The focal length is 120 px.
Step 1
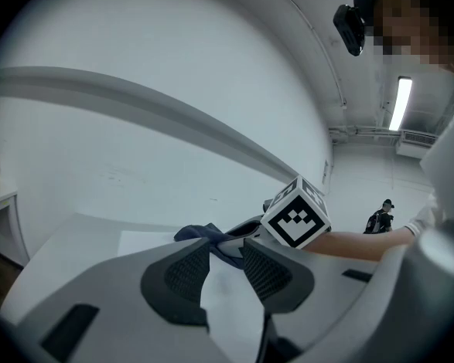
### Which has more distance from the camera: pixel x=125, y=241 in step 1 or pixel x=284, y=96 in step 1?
pixel x=284, y=96 in step 1

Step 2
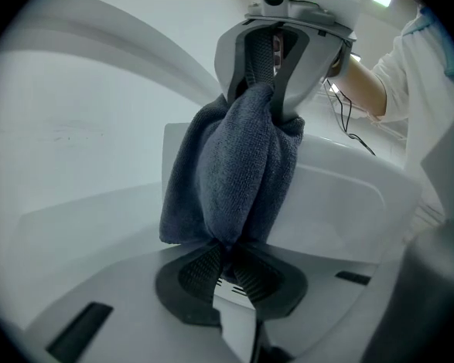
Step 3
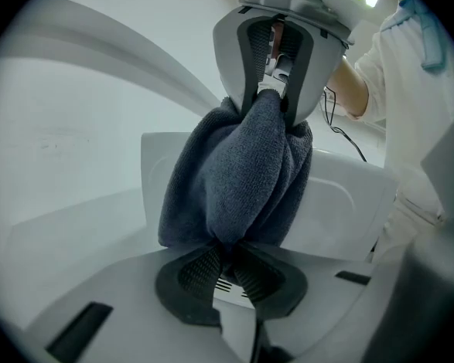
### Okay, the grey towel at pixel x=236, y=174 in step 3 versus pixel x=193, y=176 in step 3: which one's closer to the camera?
the grey towel at pixel x=236, y=174 in step 3

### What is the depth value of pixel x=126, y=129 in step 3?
44.1 cm

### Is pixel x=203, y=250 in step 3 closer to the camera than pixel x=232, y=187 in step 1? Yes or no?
yes

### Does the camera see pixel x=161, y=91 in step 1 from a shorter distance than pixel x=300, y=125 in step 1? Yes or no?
yes

